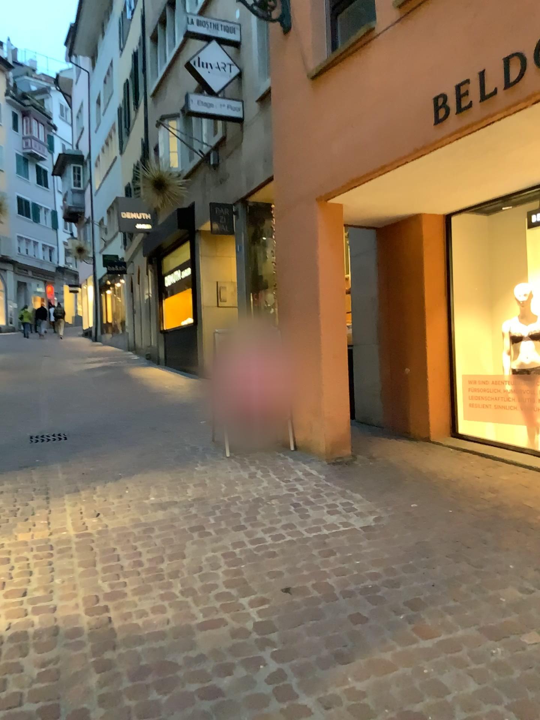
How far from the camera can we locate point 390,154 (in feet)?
13.8

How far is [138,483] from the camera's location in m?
4.39

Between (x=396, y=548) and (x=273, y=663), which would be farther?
(x=396, y=548)

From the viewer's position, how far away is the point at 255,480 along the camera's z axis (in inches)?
174

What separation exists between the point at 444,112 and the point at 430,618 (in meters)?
2.88

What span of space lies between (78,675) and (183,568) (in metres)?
0.88

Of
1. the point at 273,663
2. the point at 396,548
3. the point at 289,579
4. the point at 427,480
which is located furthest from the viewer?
the point at 427,480

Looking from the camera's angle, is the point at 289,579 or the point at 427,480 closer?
the point at 289,579

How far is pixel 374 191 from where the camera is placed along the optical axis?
184 inches

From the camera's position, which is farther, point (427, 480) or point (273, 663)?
point (427, 480)

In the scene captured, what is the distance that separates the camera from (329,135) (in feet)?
16.0

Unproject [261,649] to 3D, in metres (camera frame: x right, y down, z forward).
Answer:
(-0.03, 1.12, 2.25)

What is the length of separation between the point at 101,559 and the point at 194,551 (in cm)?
47

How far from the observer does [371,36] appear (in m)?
4.32

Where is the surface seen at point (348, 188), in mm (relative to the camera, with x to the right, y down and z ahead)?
(623, -1276, 4652)

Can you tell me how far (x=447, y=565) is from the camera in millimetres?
2949

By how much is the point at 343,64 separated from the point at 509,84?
179cm

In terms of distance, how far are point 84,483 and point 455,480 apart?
269 cm

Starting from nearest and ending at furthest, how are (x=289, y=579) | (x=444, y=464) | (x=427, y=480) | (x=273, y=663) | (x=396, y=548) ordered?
(x=273, y=663) < (x=289, y=579) < (x=396, y=548) < (x=427, y=480) < (x=444, y=464)

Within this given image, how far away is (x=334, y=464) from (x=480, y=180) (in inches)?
96.1

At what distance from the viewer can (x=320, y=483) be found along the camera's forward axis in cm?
432

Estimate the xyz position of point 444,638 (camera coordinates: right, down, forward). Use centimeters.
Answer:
(68, 111, 232)

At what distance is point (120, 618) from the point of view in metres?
2.49
